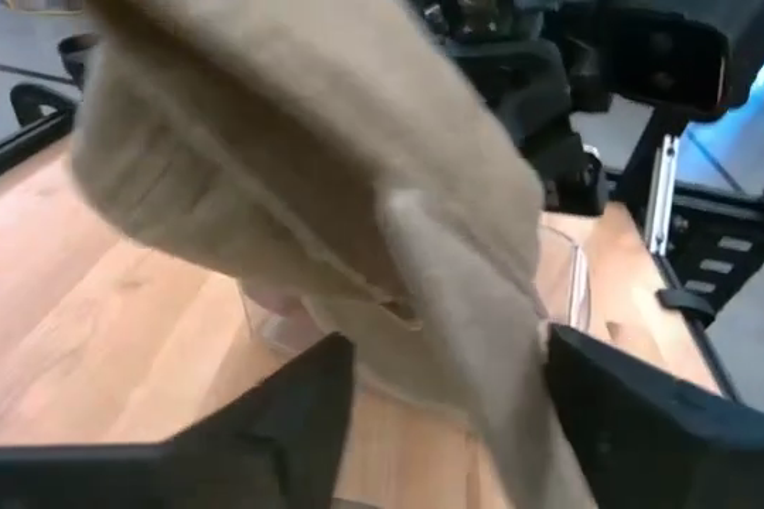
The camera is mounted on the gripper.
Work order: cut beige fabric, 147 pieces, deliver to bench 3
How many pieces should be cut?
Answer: The work order calls for 147 pieces.
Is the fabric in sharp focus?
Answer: No, it's blurry
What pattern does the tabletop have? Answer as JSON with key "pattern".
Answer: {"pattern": "wood grain"}
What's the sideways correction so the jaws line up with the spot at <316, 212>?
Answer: 1.2 in to the left.
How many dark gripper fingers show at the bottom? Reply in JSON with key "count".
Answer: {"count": 2}
